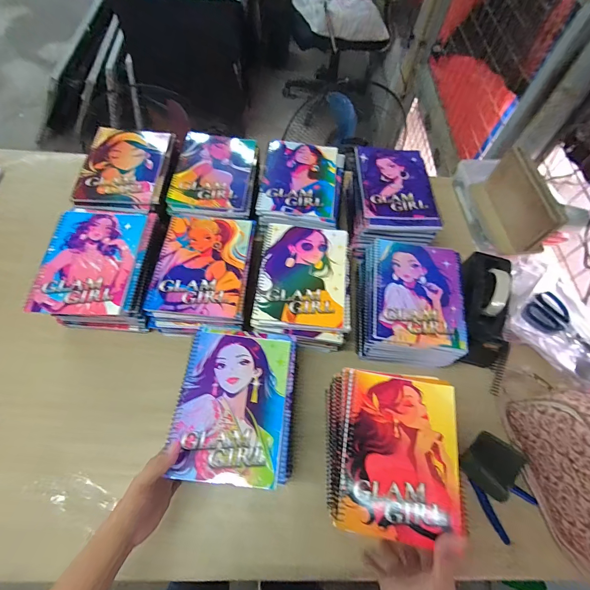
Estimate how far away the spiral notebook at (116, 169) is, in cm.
66.5
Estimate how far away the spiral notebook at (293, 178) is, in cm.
66.9
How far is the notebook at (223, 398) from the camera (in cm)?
46.1
